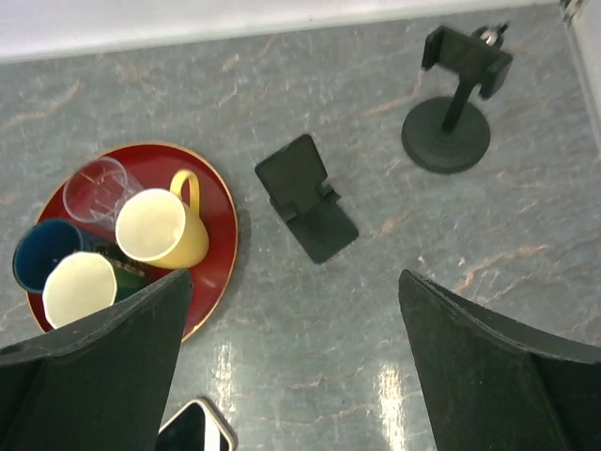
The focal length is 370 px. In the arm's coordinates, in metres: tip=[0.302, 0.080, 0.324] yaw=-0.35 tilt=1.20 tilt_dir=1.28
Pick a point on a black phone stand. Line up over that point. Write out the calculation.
Black phone stand: pixel (293, 176)
Spot straight below the gripper: (336, 326)
Error right in the image ≈ -0.033 m
Error up in the image ≈ 0.150 m
Image right, in the arm's axes = (cos(yaw), sin(yaw)) = (cos(-0.35), sin(-0.35)) = (0.939, -0.343)
Image up, in the arm's axes = (-sin(yaw), cos(yaw)) = (0.343, 0.939)
Move = error right × image right + error up × image up = -0.033 × (0.939, -0.343) + 0.150 × (0.343, 0.939) = (0.020, 0.152) m
Target = tip + move = (0.302, 0.080) + (0.020, 0.152) = (0.322, 0.232) m
Distance to move = √(0.020² + 0.152²) = 0.153 m
Lined up already (within 0.02 m)? 0.153 ≥ 0.02, so no
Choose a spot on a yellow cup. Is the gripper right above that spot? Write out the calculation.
Yellow cup: pixel (160, 230)
Spot straight below the gripper: (336, 326)
Error right in the image ≈ -0.179 m
Error up in the image ≈ 0.097 m
Image right, in the arm's axes = (cos(yaw), sin(yaw)) = (cos(-0.35), sin(-0.35)) = (0.939, -0.343)
Image up, in the arm's axes = (-sin(yaw), cos(yaw)) = (0.343, 0.939)
Move = error right × image right + error up × image up = -0.179 × (0.939, -0.343) + 0.097 × (0.343, 0.939) = (-0.135, 0.152) m
Target = tip + move = (0.302, 0.080) + (-0.135, 0.152) = (0.167, 0.232) m
Distance to move = √((-0.135)² + 0.152²) = 0.203 m
Lined up (within 0.02 m)? 0.203 ≥ 0.02, so no
